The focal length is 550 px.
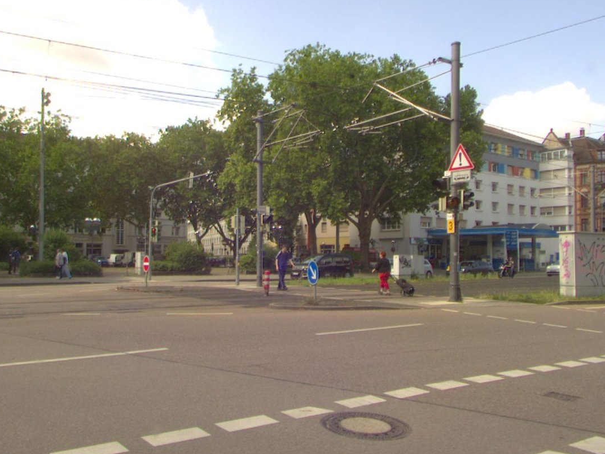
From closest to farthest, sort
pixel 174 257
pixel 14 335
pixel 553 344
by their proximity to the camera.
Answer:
pixel 14 335 → pixel 553 344 → pixel 174 257

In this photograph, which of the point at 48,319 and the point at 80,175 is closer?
the point at 48,319

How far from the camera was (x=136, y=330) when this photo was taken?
9.91 m

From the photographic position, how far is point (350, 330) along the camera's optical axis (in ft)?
35.6

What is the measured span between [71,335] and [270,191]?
4358 cm

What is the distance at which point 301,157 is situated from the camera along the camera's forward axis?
49163 mm

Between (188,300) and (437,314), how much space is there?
720 cm

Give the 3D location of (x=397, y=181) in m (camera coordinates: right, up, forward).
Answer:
(8.03, 3.76, 49.19)

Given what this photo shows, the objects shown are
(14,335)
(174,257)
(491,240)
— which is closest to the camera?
(14,335)

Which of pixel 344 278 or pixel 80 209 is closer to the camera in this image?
pixel 344 278

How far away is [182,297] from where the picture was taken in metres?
17.8

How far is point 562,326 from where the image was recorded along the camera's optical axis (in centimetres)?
1293

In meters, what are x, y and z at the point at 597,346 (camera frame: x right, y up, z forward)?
(5.16, -2.02, 10.44)

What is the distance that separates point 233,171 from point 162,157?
13.9 metres

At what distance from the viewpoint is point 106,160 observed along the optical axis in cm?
6754

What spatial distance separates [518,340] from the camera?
1068 cm

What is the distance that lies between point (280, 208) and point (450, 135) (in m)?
18.3

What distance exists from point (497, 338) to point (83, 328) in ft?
25.1

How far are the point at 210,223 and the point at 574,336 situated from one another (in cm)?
5734

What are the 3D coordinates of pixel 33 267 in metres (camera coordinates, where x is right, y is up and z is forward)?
(-16.71, -2.41, 32.74)

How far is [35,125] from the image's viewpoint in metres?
62.9

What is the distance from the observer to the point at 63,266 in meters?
31.6

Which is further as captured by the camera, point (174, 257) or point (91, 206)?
point (91, 206)
